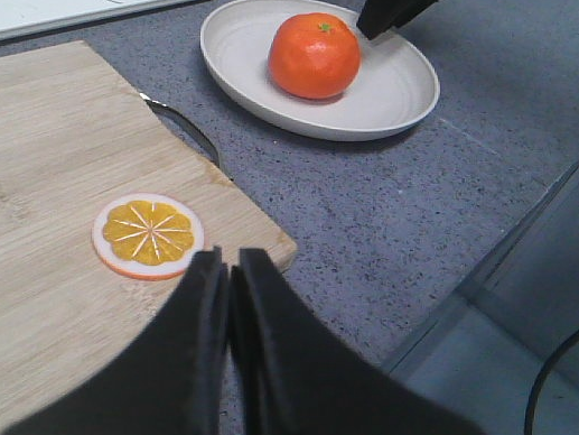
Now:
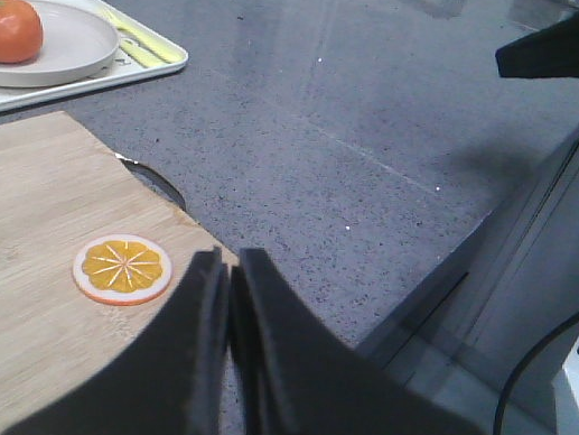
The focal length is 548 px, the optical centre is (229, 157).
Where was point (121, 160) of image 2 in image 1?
[147, 102]
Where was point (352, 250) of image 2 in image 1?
[405, 219]
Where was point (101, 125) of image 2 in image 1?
[124, 58]
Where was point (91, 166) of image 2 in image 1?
[113, 109]
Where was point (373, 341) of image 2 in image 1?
[426, 326]
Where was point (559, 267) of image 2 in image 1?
out of view
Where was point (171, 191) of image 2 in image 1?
[203, 140]
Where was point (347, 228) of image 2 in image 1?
[400, 192]
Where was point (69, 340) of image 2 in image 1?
[88, 320]
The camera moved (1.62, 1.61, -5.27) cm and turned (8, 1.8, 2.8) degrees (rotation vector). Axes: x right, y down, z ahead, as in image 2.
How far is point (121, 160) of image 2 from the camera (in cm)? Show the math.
Same point in image 1: (147, 102)
Lens distortion: small
Corrected for the turn = (147, 102) rotated by (-8, -1.8, -2.8) degrees = (129, 183)
Parallax in y = 183 - 160 = 23 px
Pixels from centre = 183 - 157 = 26 px
Depth = (focal length · move down - pixels from centre · move ahead) / parallax = (548 · 1.61 - 26 · (-5.27)) / 23 = (882.28 - (-137.02)) / 23 = 1019.3 / 23 = 44.3 cm
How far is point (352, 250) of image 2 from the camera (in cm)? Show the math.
Same point in image 1: (405, 219)
Lens distortion: small
Corrected for the turn = (405, 219) rotated by (-8, -1.8, -2.8) degrees = (395, 289)
Parallax in x = 395 - 352 = 43 px
Pixels from centre = 395 - 229 = 166 px
Depth = (focal length · move right - pixels from centre · move ahead) / parallax = (548 · 1.62 - 166 · (-5.27)) / 43 = (887.76 - (-874.82)) / 43 = 1762.58 / 43 = 41.0 cm
